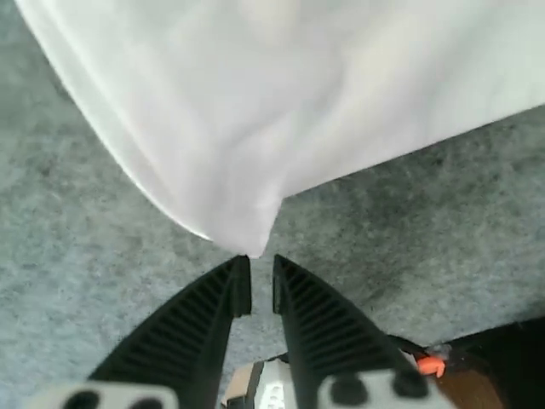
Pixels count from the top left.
Input: How far into the scene is pixel (72, 126), counting from the camera in mm? A rough figure will do. Spell it out.
Output: One hundred thirty-one millimetres.
Input: Which of these two is further from the camera: pixel (442, 212), pixel (137, 177)?
Output: Pixel (442, 212).
Input: Pixel (399, 180) — depth in mm? A rough figure will do. Spell it out.
Output: One hundred fifty-eight millimetres.
Input: what is distance of pixel (374, 128) to the camera
[mm] A rough figure will do. Spell it out.
Output: One hundred forty-two millimetres.
Input: Give me the depth of pixel (451, 170). [mm] A rough figure will do. Spell it out.
Output: One hundred fifty-eight millimetres.
